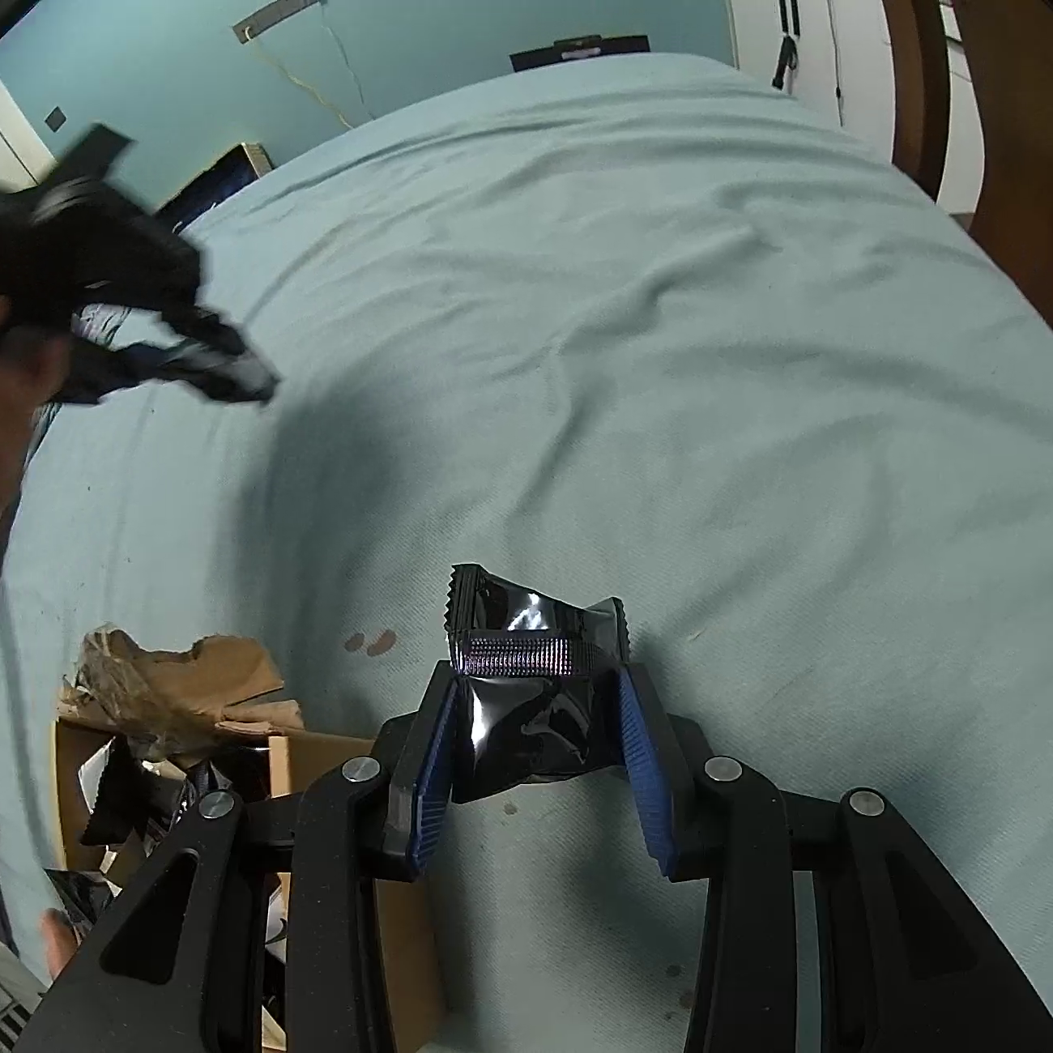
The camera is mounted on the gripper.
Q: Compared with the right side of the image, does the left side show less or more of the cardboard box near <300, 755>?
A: More
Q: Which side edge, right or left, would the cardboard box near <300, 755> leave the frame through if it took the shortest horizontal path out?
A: Left
